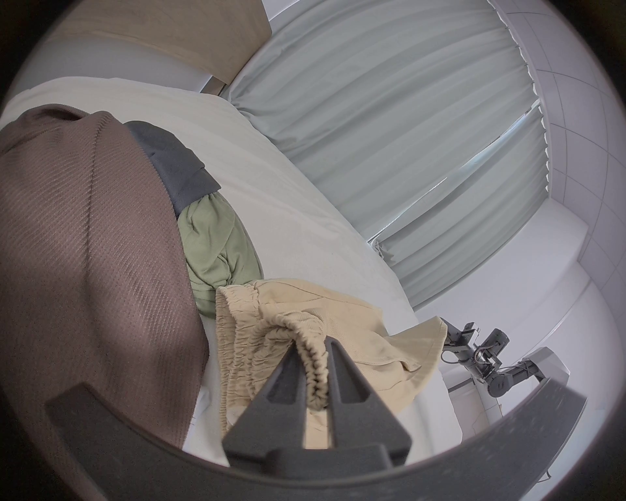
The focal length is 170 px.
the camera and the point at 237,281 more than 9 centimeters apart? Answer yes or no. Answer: Yes
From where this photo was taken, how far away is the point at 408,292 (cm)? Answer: About 172.0 centimeters
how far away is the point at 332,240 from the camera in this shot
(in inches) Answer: About 22.3 inches
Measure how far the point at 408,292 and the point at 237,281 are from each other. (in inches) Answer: About 78.2 inches
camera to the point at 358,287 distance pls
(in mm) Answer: About 477 millimeters
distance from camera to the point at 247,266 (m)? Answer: About 0.166 meters
